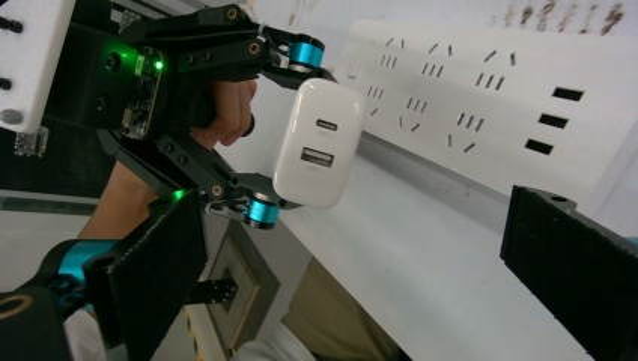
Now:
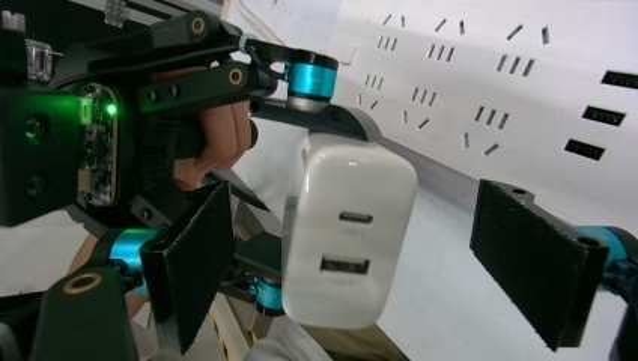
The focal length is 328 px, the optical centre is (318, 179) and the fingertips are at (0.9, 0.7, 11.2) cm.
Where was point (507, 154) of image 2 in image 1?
[481, 151]
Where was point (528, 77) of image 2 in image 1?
[499, 91]
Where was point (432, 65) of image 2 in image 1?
[424, 80]
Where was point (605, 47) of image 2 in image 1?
[555, 70]
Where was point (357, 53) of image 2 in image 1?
[362, 68]
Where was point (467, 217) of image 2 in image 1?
[451, 211]
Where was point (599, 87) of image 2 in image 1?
[550, 100]
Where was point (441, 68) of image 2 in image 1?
[432, 82]
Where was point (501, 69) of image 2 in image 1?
[479, 84]
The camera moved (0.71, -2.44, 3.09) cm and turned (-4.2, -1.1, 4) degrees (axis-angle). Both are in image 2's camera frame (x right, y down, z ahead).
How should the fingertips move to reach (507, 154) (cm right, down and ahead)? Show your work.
Same point in image 1: (481, 151)
Lens distortion: small
With the camera's turn undone = (481, 151) rotated by (4.2, 1.1, -4) degrees = (487, 114)
Disparity in y = 114 - 154 = -40 px
Pixels from centre = 114 - 179 = -65 px
Depth = (focal length × move down - pixels from centre × move ahead) / disparity = (328 × (-2.44) - (-65) × 3.09) / (-40) = (-800.32 - (-200.85)) / (-40) = -599.47 / (-40) = 15.0 cm
Right of the camera = (x - centre x) × depth / focal length = (507 - 318) × 15.0 / 328 = 8.6 cm
Down from the camera = (y - centre y) × depth / focal length = (154 - 179) × 15.0 / 328 = -1.1 cm
From the fingertips = (right, down, depth) - fingertips = (8.6, -1.1, 15.0) - (0.9, 0.7, 11.2) = (7.7, -1.8, 3.8) cm
Would closing now pinch that exact spot? no
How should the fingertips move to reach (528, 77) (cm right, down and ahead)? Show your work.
Same point in image 1: (499, 91)
Lens distortion: small
With the camera's turn undone = (499, 91) rotated by (4.2, 1.1, -4) degrees = (504, 50)
Disparity in y = 50 - 77 = -27 px
Pixels from centre = 50 - 179 = -129 px
Depth = (focal length × move down - pixels from centre × move ahead) / disparity = (328 × (-2.44) - (-129) × 3.09) / (-27) = (-800.32 - (-398.61)) / (-27) = -401.71 / (-27) = 14.9 cm
Right of the camera ≈ 9.7 cm
Down from the camera ≈ -4.7 cm
From the fingertips = (right, down, depth) - fingertips = (9.7, -4.7, 14.9) - (0.9, 0.7, 11.2) = (8.8, -5.4, 3.7) cm
Would closing now pinch that exact spot? no
